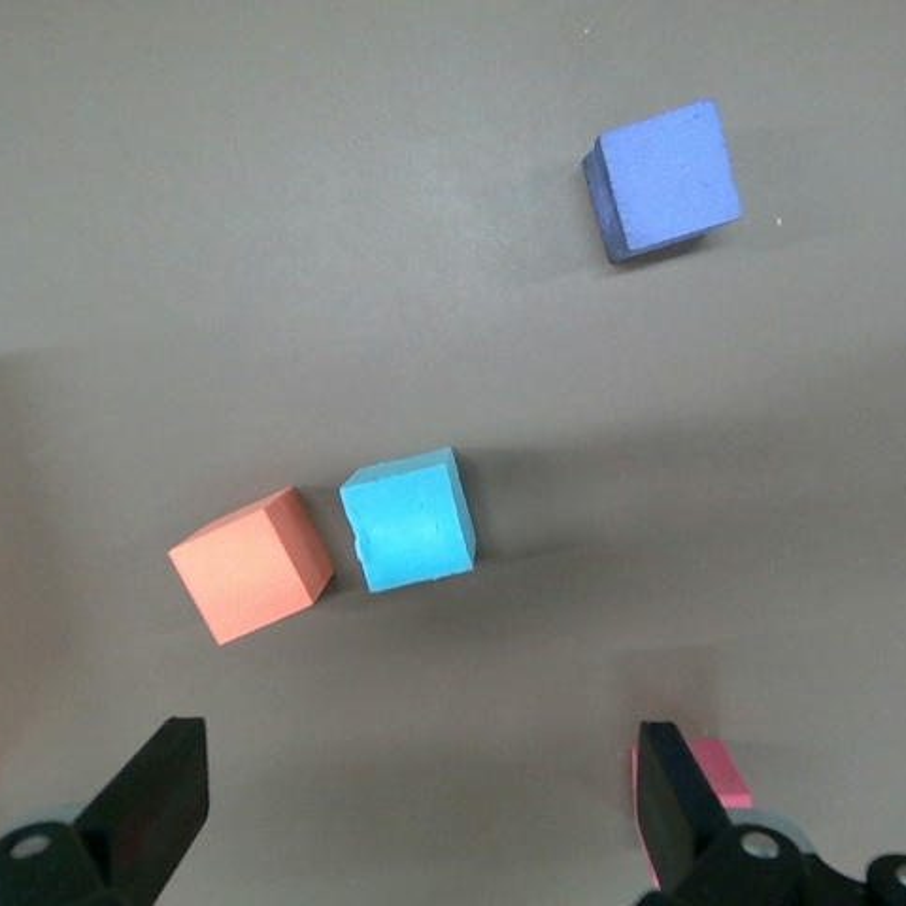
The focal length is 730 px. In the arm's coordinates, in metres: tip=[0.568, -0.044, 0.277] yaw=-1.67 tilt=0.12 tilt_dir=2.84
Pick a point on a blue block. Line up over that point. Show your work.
Blue block: pixel (410, 525)
Where the gripper would land: (466, 465)
Gap right in the image: about -0.028 m
Gap up in the image: about -0.019 m
Image right, in the arm's axes = (cos(yaw), sin(yaw)) = (cos(-1.67), sin(-1.67)) = (-0.099, -0.995)
Image up, in the arm's axes = (-sin(yaw), cos(yaw)) = (0.995, -0.099)
Move = gap right * image right + gap up * image up = -0.028 * (-0.099, -0.995) + (-0.019) * (0.995, -0.099) = (-0.016, 0.030) m
New position = tip + move = (0.568, -0.044) + (-0.016, 0.030) = (0.552, -0.014) m
Length of the move = sqrt((-0.016)^2 + 0.030^2) = 0.034 m
Already lined up (within 0.02 m)? 0.034 >= 0.02, so no
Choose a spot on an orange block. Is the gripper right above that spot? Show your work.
Orange block: pixel (251, 565)
Where the gripper would land: (466, 465)
Gap right in the image: about -0.115 m
Gap up in the image: about -0.040 m
Image right, in the arm's axes = (cos(yaw), sin(yaw)) = (cos(-1.67), sin(-1.67)) = (-0.099, -0.995)
Image up, in the arm's axes = (-sin(yaw), cos(yaw)) = (0.995, -0.099)
Move = gap right * image right + gap up * image up = -0.115 * (-0.099, -0.995) + (-0.040) * (0.995, -0.099) = (-0.028, 0.118) m
New position = tip + move = (0.568, -0.044) + (-0.028, 0.118) = (0.540, 0.074) m
Length of the move = sqrt((-0.028)^2 + 0.118^2) = 0.121 m
Lined up (within 0.02 m)? 0.121 >= 0.02, so no
